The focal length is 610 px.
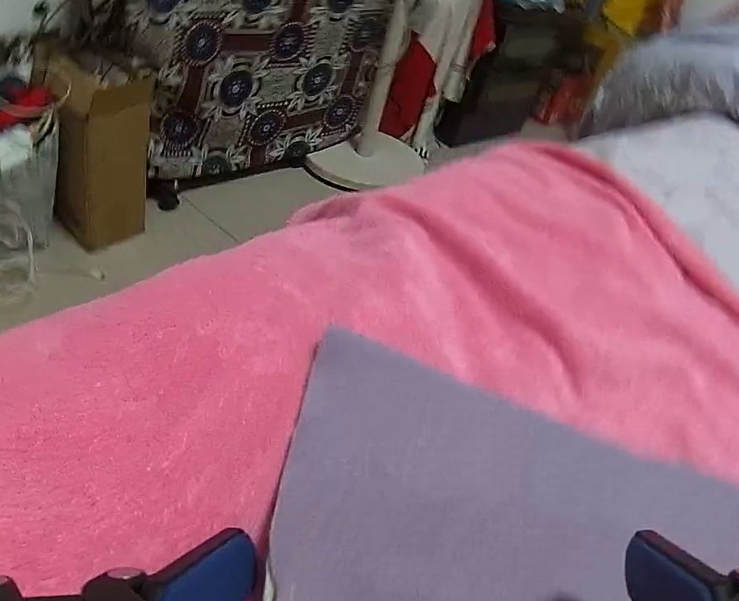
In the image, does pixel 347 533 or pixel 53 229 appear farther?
pixel 53 229

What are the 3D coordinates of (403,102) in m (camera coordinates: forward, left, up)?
(1.512, -0.077, 0.507)

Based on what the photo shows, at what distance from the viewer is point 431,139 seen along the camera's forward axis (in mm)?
1625

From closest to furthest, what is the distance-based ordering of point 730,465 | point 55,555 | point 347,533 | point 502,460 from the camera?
1. point 55,555
2. point 347,533
3. point 502,460
4. point 730,465

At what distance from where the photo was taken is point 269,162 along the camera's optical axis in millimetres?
1348

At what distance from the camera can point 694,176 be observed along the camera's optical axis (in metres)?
0.501

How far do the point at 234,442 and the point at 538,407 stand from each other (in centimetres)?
11.1

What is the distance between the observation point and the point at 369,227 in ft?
0.873

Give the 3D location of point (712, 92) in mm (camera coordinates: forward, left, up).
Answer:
(733, -464, 311)

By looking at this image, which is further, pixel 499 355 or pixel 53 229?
pixel 53 229

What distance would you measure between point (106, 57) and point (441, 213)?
91.6cm

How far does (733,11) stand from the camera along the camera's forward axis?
177.2cm

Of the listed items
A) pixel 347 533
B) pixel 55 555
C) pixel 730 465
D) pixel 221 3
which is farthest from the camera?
pixel 221 3

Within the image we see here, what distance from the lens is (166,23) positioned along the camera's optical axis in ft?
3.123

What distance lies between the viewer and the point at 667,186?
45.1cm

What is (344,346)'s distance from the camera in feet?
0.663

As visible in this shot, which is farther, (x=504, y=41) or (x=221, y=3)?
(x=504, y=41)

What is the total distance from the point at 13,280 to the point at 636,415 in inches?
40.61

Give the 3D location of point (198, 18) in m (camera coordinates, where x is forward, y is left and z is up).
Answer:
(0.986, 0.313, 0.506)

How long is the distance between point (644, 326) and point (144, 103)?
3.027 feet

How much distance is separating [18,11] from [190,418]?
3.773 feet

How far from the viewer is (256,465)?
163mm

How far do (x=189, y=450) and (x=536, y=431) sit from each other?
115 millimetres
